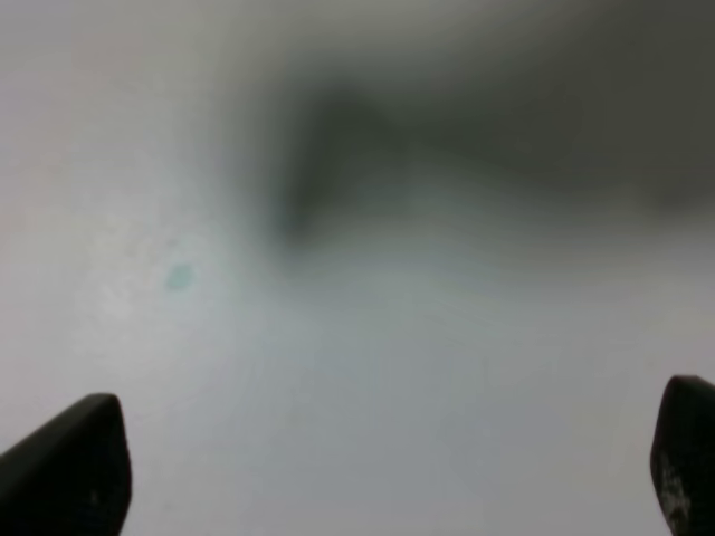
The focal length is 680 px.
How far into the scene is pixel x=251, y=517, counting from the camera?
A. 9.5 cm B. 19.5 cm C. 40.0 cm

B

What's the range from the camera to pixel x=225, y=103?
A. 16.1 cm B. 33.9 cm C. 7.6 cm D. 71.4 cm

A

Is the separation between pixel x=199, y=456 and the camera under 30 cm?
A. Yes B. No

A

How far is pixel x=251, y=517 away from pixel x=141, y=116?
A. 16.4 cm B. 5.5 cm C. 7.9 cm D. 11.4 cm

D

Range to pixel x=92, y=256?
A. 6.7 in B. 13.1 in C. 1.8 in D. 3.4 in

A

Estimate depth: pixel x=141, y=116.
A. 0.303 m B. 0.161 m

B

